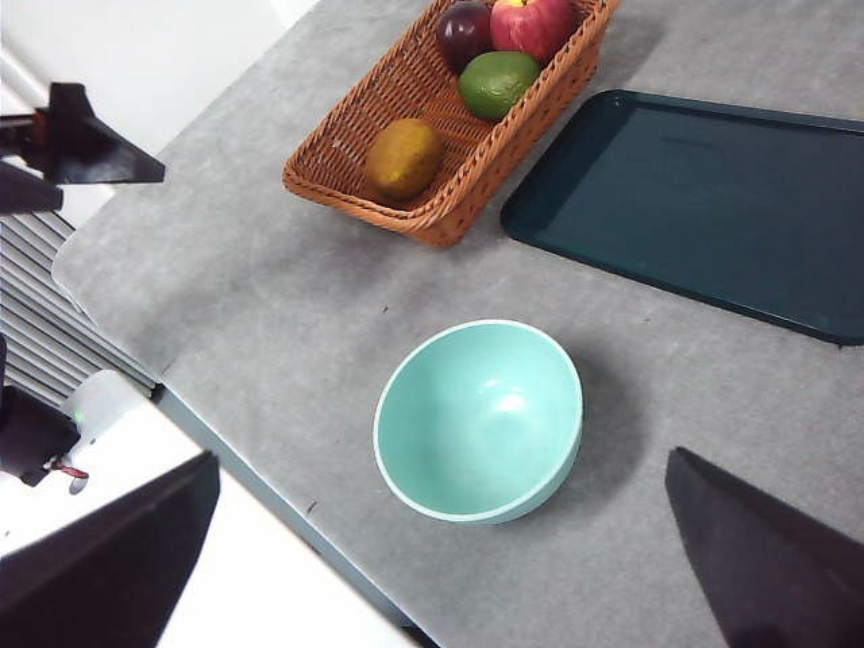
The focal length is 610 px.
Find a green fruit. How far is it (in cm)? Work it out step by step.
Pixel: (500, 85)
Edge pixels: (469, 108), (521, 52)
Apparent size = √((521 − 469)² + (108 − 52)²) = 76 px
True size ≈ 6.1 cm
Distance = focal length × true size / apparent size = 610 × 6.1 / 76 = 49.0 cm
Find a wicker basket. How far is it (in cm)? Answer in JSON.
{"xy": [446, 201], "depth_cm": 42.6}
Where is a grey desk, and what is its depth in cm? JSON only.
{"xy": [269, 296], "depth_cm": 54.1}
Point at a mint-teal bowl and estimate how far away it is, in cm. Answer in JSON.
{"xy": [478, 421], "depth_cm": 38.8}
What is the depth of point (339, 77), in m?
0.71
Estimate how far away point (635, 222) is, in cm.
42.9
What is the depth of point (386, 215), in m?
0.45
